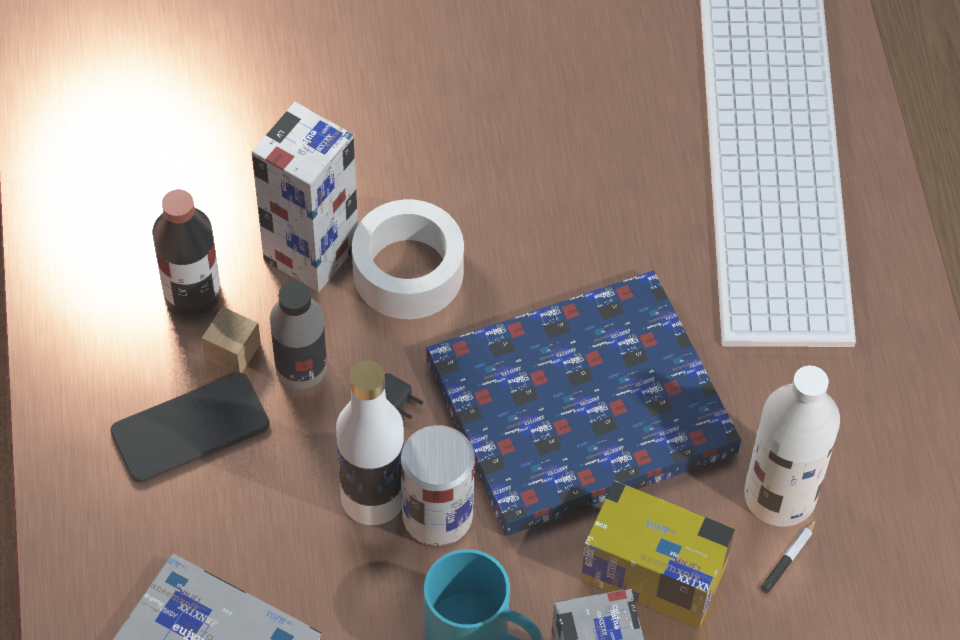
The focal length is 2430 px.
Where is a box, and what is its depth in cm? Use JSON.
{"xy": [306, 195], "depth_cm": 226.2}
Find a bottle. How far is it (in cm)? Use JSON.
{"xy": [186, 256], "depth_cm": 229.5}
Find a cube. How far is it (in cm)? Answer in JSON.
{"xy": [231, 340], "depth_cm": 232.9}
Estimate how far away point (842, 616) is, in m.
2.235
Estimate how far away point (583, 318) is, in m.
2.362
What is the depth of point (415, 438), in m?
2.185
